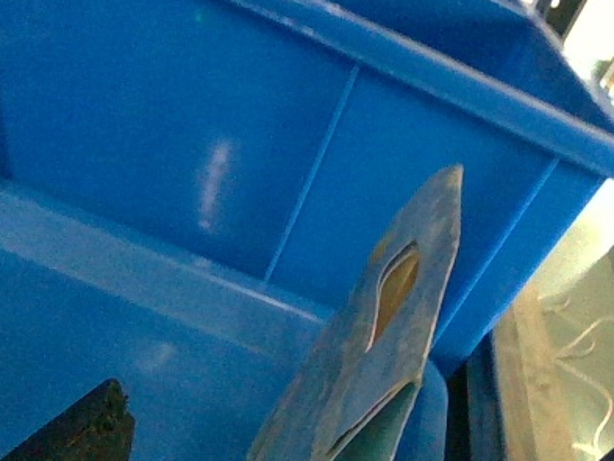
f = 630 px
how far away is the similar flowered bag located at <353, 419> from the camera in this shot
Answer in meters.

0.126 meters

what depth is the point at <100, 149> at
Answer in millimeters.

323 millimeters

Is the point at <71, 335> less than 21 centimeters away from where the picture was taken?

Nope

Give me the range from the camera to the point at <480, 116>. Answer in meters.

0.272 meters

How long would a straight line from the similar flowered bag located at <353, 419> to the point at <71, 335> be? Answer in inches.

8.7 inches

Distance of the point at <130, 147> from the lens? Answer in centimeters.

31.9 centimeters

